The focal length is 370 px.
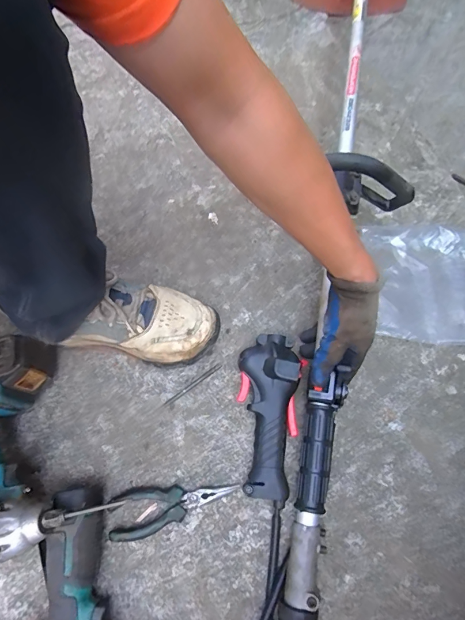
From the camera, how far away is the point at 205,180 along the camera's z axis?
700mm

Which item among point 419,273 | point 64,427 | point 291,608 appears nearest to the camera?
point 291,608

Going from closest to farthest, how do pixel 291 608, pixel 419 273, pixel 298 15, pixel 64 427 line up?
1. pixel 291 608
2. pixel 64 427
3. pixel 419 273
4. pixel 298 15

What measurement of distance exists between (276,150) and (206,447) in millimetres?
369

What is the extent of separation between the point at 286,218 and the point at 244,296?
0.761ft

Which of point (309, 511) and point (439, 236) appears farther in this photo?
point (439, 236)

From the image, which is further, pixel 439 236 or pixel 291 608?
pixel 439 236

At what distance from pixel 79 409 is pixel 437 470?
0.486 metres

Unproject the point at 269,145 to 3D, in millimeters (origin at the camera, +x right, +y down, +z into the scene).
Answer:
(32, -140, 318)

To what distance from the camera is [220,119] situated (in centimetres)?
30.4

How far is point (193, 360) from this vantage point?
0.490m

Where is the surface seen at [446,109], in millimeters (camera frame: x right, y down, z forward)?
(437, -409, 739)

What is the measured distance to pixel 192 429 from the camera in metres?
0.499

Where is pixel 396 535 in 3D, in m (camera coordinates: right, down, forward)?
(0.201, 0.278, 0.438)

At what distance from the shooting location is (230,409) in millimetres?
510

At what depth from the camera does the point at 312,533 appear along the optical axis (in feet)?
1.330

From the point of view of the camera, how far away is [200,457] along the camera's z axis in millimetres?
485

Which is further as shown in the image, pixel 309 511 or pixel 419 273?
pixel 419 273

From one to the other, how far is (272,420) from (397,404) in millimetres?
185

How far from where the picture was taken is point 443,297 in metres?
0.567

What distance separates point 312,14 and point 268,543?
3.556 ft

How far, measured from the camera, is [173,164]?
2.336 ft

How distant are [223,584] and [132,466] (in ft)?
0.578
